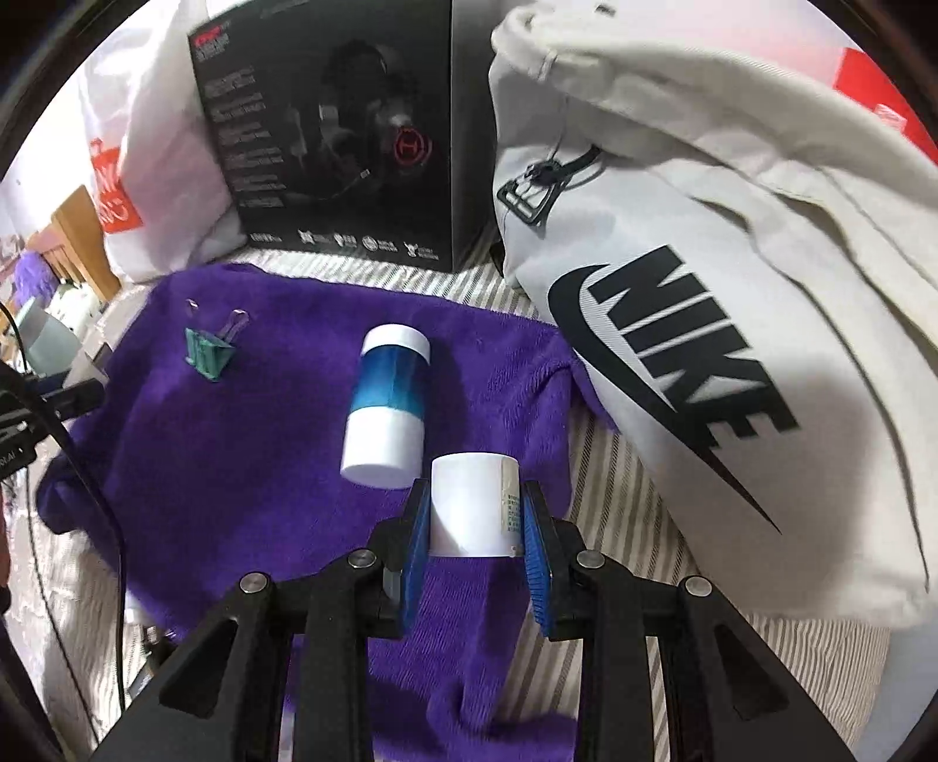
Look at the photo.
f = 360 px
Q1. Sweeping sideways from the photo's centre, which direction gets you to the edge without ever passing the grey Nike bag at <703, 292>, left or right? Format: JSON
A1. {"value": "left"}

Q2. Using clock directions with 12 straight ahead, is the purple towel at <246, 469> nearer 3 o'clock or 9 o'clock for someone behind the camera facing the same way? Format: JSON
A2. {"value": "9 o'clock"}

